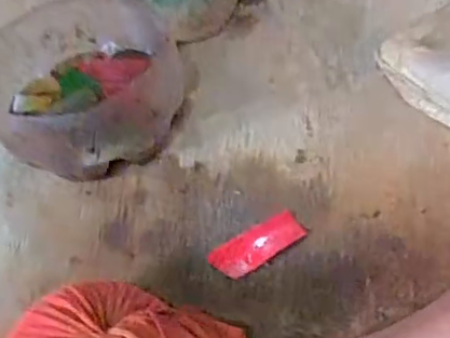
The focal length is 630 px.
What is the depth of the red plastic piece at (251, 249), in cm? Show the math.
Opposite edges: (217, 270), (299, 222)
Actual size ≈ 10.9 cm
Size in the image = √((299 − 217)² + (270 − 222)²) = 95 px
Depth = focal length × actual size / size in the image = 630 × 10.9 / 95 = 72.3 cm
